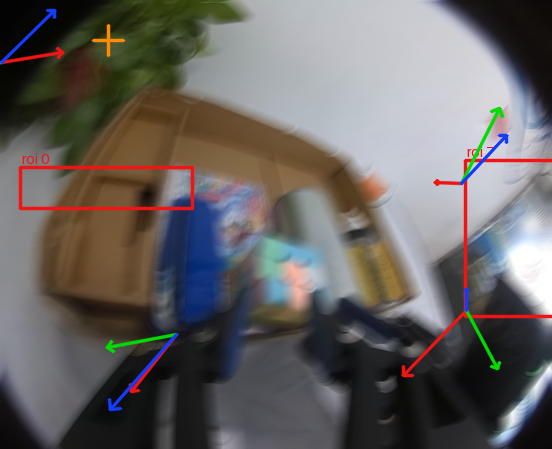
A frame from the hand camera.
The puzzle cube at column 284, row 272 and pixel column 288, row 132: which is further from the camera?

Pixel column 288, row 132

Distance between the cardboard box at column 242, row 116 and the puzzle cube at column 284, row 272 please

313 millimeters

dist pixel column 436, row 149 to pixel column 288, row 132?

694 millimeters

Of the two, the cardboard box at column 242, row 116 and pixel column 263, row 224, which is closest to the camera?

Pixel column 263, row 224

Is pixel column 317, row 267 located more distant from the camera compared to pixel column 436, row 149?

No

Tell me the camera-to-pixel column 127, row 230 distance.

153 millimeters

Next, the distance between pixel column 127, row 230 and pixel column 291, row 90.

474 millimeters

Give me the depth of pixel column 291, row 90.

424 millimeters

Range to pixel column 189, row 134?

325 millimeters

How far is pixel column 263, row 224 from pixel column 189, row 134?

235 millimeters

